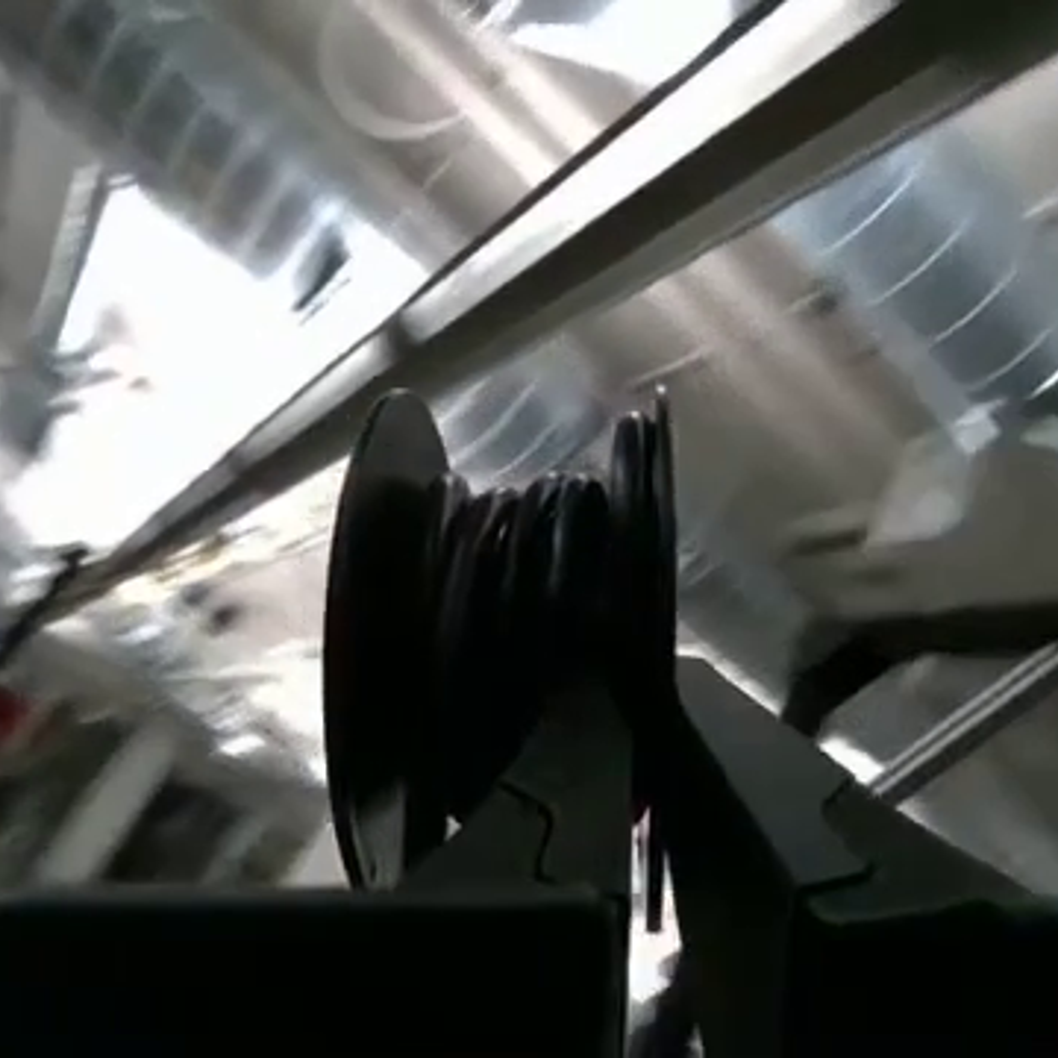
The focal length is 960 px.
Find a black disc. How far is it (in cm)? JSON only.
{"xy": [398, 659], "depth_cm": 11.1}
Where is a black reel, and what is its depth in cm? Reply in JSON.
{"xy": [501, 589], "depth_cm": 10.7}
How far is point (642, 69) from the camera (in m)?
1.496
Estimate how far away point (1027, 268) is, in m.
1.571
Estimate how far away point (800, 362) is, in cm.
255.7
